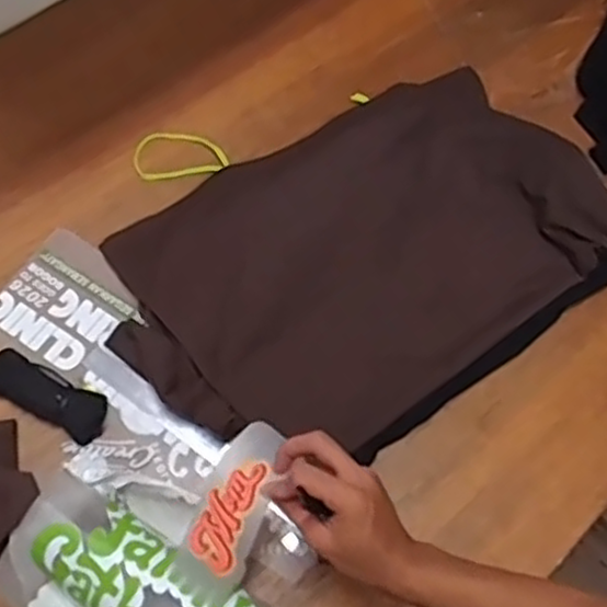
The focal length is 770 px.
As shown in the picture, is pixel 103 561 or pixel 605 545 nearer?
pixel 103 561

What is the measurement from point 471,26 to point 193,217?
1.573 ft

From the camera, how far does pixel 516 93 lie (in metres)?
1.014

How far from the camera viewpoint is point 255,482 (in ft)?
2.040

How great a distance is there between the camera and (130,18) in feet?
3.247

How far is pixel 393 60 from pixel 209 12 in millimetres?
252

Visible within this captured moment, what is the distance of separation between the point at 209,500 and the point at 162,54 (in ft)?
1.979

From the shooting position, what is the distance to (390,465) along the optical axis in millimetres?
784

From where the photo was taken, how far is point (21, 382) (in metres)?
0.755

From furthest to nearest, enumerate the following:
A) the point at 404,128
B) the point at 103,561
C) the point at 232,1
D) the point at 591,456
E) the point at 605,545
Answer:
the point at 605,545 > the point at 232,1 > the point at 404,128 > the point at 591,456 > the point at 103,561

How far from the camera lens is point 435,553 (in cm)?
59.0

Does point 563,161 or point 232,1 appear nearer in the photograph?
point 563,161

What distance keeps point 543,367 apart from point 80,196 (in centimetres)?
56.0

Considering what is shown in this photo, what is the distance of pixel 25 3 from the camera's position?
1046mm

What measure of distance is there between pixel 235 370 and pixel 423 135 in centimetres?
37.4

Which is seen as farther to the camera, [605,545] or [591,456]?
[605,545]

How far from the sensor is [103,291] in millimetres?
833

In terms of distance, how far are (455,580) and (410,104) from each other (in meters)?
0.593

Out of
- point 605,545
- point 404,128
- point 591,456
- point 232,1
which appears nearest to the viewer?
point 591,456

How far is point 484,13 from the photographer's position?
104.4 centimetres

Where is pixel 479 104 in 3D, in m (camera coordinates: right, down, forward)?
(0.218, -0.246, 0.945)

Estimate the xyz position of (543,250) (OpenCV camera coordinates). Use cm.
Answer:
(27.6, -6.1, 88.1)

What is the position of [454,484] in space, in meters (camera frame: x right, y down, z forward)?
(0.152, 0.183, 0.781)
